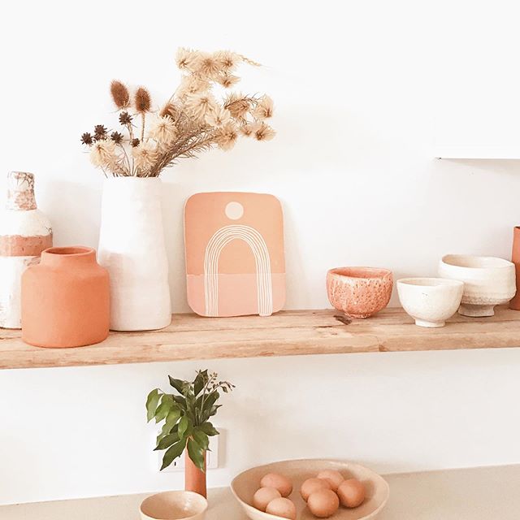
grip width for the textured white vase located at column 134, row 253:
0.1m
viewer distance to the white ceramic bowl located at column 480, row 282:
1.8m
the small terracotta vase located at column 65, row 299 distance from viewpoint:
1.6m
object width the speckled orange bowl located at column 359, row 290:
0.1m
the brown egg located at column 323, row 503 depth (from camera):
1.8m
